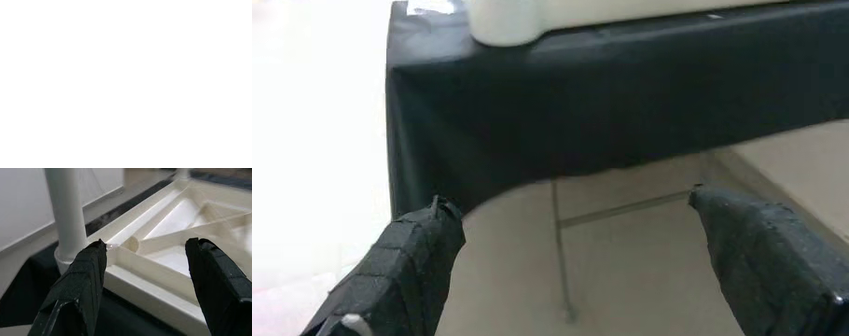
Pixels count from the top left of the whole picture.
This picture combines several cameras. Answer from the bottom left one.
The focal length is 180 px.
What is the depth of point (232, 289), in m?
0.06
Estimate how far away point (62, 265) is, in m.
0.24
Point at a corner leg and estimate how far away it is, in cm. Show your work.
Pixel: (64, 189)
Endpoints: (50, 198), (79, 193)
Size in pixels = √((79 − 50)² + (198 − 193)²) = 29 px
Real size ≈ 3.4 cm
Distance from the camera = focal length × real size / size in pixels = 180 × 3.4 / 29 = 21.1 cm
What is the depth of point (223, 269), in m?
0.07
